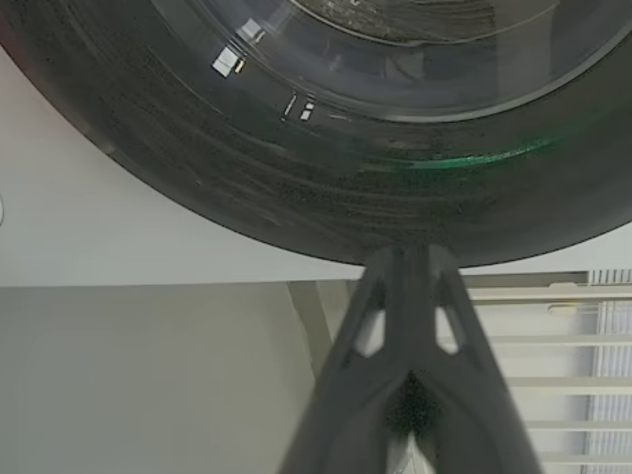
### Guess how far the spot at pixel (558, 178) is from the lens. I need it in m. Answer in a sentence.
From where the picture was taken, the spot at pixel (558, 178) is about 0.401 m away.

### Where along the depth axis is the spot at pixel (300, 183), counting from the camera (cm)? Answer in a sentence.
The distance between the lens and the spot at pixel (300, 183) is 44.2 cm.

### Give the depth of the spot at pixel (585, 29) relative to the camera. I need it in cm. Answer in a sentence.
The range from the camera to the spot at pixel (585, 29) is 38.2 cm.

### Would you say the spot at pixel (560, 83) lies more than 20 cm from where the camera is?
yes

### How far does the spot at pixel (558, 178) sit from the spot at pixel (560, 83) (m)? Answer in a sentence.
Measured point to point, the spot at pixel (560, 83) and the spot at pixel (558, 178) are 0.059 m apart.

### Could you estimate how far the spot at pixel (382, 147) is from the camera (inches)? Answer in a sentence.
The estimated depth of the spot at pixel (382, 147) from the camera is 16.8 in.

